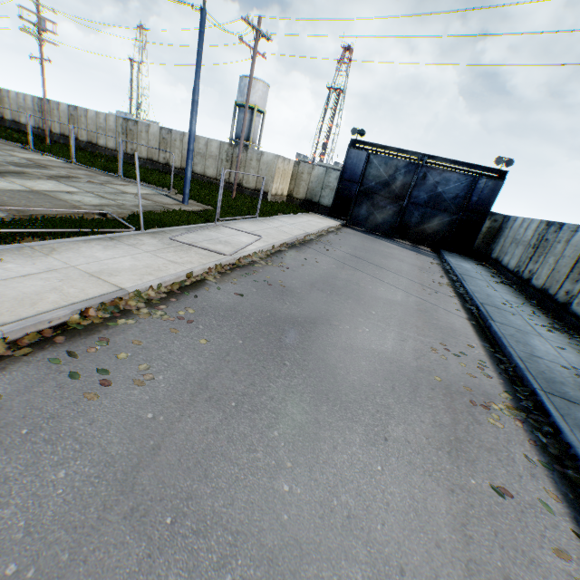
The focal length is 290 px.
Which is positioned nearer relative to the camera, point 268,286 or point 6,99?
point 268,286

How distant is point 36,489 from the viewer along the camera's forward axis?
95.7 inches

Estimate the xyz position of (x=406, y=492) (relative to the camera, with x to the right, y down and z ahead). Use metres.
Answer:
(1.28, 2.23, 3.20)

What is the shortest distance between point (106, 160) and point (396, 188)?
23426 mm

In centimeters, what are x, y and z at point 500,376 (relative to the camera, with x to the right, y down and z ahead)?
(448, 184, 616)

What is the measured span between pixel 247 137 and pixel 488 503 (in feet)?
147

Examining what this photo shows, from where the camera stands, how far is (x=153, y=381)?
150 inches

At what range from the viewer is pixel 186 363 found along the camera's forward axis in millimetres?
4258

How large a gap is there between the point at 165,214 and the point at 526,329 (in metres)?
13.2

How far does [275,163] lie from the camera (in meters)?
21.7

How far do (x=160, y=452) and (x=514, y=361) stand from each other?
7466 mm

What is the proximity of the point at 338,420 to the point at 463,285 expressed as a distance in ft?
37.4

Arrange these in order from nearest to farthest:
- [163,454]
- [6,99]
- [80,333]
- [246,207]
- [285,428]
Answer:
[163,454] < [285,428] < [80,333] < [246,207] < [6,99]

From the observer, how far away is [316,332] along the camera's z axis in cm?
606

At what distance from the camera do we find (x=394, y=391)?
4.83 meters

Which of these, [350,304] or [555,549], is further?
[350,304]

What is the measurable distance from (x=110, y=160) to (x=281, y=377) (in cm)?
2686

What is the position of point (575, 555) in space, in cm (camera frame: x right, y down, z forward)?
(294, 274, 299)

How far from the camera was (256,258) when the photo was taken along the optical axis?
31.9 feet

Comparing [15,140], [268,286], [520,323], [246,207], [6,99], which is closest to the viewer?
[268,286]

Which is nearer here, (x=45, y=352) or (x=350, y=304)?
(x=45, y=352)

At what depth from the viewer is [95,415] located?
3172mm

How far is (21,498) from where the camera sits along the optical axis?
7.72 ft
